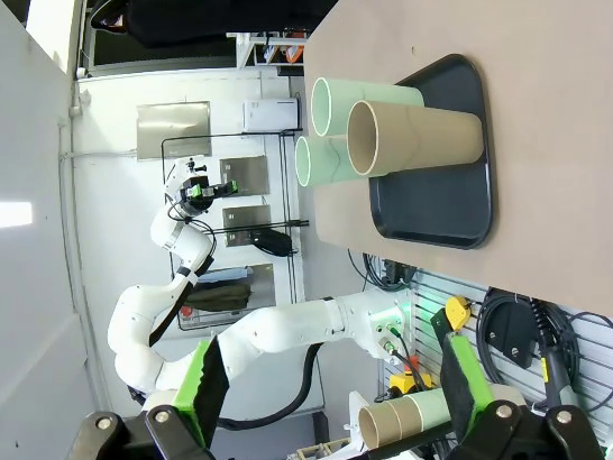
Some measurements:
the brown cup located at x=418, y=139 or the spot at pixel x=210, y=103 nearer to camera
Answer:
the brown cup located at x=418, y=139
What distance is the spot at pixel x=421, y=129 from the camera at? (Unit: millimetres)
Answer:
431 millimetres
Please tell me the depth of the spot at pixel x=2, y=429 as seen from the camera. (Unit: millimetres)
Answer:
1756 millimetres
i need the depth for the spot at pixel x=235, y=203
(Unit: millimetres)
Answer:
4290 millimetres
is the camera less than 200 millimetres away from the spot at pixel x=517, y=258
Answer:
no
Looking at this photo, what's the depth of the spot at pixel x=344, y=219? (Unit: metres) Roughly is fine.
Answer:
0.97 metres
